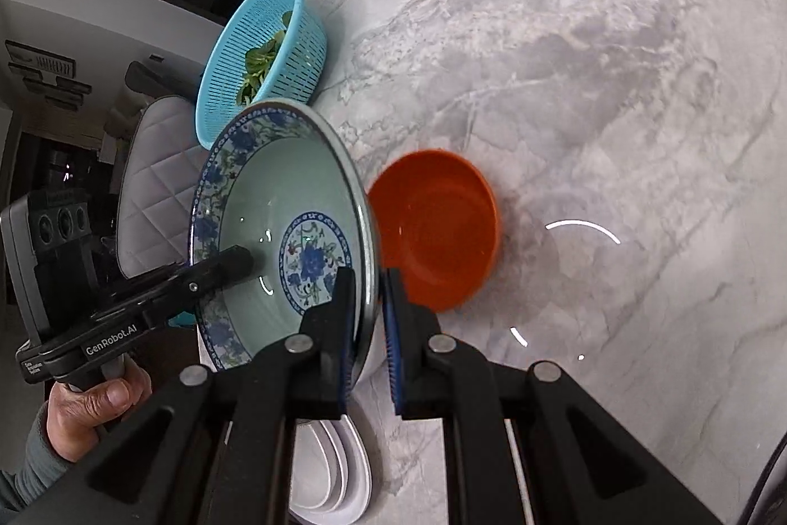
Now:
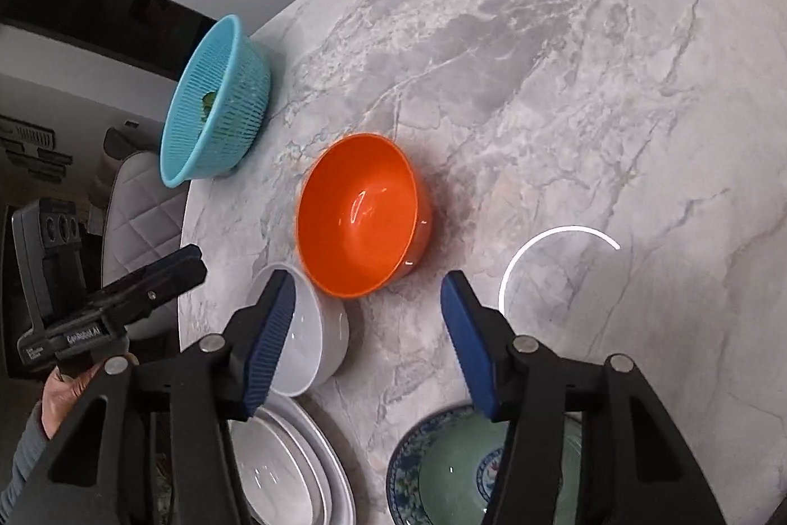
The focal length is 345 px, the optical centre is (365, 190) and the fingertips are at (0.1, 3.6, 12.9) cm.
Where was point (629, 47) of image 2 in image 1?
[709, 122]
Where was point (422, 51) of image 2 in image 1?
[505, 62]
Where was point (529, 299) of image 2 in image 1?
[569, 336]
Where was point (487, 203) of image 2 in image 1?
[550, 240]
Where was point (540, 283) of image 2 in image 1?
[582, 324]
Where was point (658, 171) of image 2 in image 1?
[705, 249]
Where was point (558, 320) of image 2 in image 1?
[591, 359]
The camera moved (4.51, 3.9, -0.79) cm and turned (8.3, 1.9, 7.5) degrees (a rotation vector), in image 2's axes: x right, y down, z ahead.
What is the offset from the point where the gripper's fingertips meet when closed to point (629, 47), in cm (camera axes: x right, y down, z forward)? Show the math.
Match in image 1: (709, 122)
Lens distortion: large, but it has little effect on this depth
Corrected for the turn = (709, 122) rotated by (-8.3, -1.9, -7.5) degrees = (671, 133)
Shift in y = 133 − 47 = 86 px
Pixels from centre = 133 − 190 = -57 px
Depth = (focal length × move down − pixels from centre × move ahead) / shift = (345 × 3.9 − (-57) × (-0.79)) / 86 = (1345.5 − 45.03) / 86 = 1300.47 / 86 = 15.1 cm
Right of the camera ≈ 16.2 cm
Down from the camera ≈ -8.8 cm
Offset = (right, down, depth) − fingertips = (16.2, -8.8, 15.1) − (0.1, 3.6, 12.9) = (16.1, -12.4, 2.2) cm
Between the fingers? no
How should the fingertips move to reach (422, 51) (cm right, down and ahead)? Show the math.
Match in image 1: (505, 62)
Lens distortion: too large to triangulate
Depth by eye ≈ 27.7 cm
Right of the camera ≈ 4.9 cm
Down from the camera ≈ -12.0 cm
Offset = (right, down, depth) − fingertips = (4.9, -12.0, 27.7) − (0.1, 3.6, 12.9) = (4.8, -15.6, 14.8) cm
Between the fingers? no
